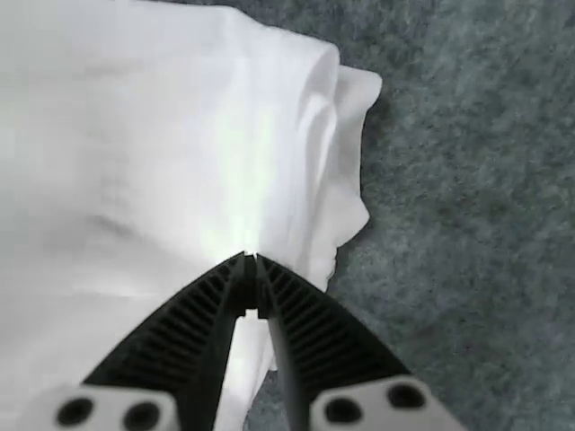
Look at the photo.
Input: does the camera sit more than 60mm from the spot at (383,356)
Reply YES or NO.
Output: YES
Input: At what distance from the camera does the spot at (367,90) appear, in millimetres?
Output: It's roughly 126mm from the lens.
Input: From this vantage point, how far off is the white shirt at (135,162), in millimetres?
Output: 136mm from the camera.
Input: camera distance: the spot at (445,49) less than the spot at (63,321)? Reply YES or NO.
Output: YES
Input: What's the distance from my viewpoint to the spot at (551,385), in millimetres?
Output: I'd estimate 172mm.
Input: What depth would a depth sensor at the camera report for the spot at (375,358), in millimetres?
Output: 88mm.
Input: Tell me if the spot at (570,307) is beyond 300mm from the camera. Reply YES or NO.
Output: NO
